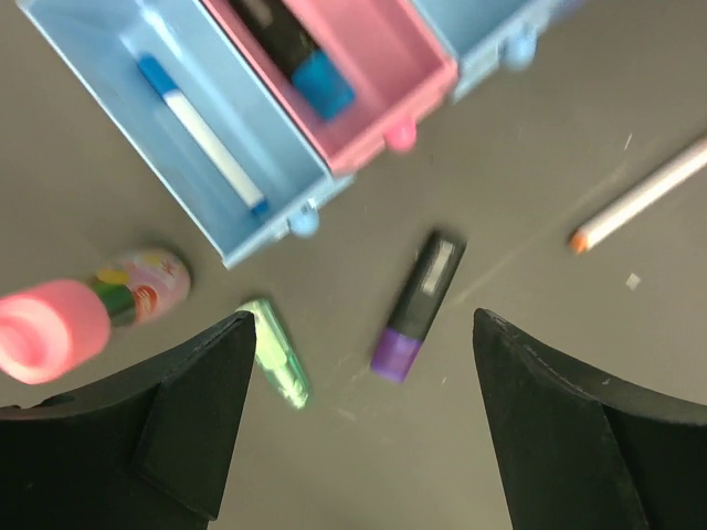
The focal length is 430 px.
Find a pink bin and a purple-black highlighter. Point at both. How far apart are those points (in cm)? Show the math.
Pink bin: at (379, 43), depth ≈ 26.3 cm
Purple-black highlighter: at (428, 282), depth ≈ 28.2 cm
Offset across the image ≈ 15.0 cm
Depth offset = 28.2 − 26.3 = 1.9 cm
Straight-line distance = √(offset across the image² + depth offset²) = √(15.0² + 1.9²) = 15.1 cm
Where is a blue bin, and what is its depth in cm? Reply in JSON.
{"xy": [99, 38], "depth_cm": 25.6}
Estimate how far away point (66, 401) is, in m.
0.075
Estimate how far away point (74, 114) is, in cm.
29.0
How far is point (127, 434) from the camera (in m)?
0.071
